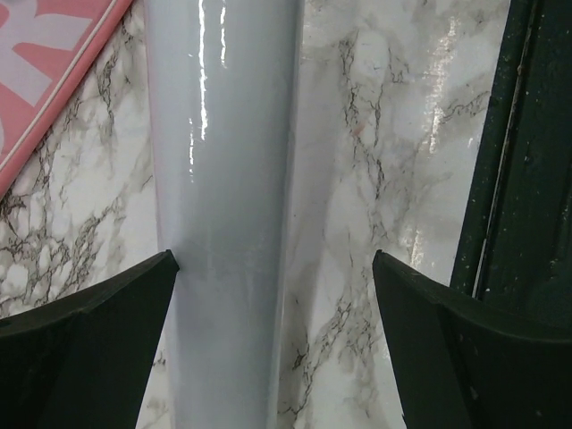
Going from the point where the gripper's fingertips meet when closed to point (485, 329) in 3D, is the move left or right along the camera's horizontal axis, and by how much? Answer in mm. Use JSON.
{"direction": "right", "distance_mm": 47}

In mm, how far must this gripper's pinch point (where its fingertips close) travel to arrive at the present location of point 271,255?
8

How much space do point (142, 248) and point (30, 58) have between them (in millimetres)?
180

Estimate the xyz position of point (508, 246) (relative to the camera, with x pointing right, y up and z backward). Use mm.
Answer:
(166, -21, -262)

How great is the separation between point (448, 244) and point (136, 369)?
0.23 metres

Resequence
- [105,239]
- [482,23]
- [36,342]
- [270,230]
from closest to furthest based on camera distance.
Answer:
[36,342] → [270,230] → [482,23] → [105,239]

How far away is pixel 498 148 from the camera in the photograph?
0.857ft

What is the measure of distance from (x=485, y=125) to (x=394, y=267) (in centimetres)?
19.5

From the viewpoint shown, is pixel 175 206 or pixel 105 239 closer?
pixel 175 206

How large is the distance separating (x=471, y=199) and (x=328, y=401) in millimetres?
193

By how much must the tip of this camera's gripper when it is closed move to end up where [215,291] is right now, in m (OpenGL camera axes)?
(-0.025, -0.013, -0.004)

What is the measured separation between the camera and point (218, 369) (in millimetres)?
165

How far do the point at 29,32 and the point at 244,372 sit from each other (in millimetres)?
317

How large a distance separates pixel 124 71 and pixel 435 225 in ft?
0.92

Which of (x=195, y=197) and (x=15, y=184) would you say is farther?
(x=15, y=184)

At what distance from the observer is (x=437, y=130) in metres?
0.26

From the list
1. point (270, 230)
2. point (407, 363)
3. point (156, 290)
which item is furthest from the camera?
point (270, 230)

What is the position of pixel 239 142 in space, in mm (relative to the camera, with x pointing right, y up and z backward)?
(-19, 30, -138)

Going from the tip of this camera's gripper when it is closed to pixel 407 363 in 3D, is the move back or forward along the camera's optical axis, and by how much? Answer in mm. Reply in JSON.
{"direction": "back", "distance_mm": 39}

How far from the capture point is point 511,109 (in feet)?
0.85

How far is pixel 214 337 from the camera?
0.16 meters

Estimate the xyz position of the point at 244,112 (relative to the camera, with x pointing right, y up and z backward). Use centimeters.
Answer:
(-1.7, 4.1, -13.5)

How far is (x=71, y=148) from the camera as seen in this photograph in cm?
29.7

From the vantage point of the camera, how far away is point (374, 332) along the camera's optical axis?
0.892 feet

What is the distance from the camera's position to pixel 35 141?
0.952ft

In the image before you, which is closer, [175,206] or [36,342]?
[36,342]

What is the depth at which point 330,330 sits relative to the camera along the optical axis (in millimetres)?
276
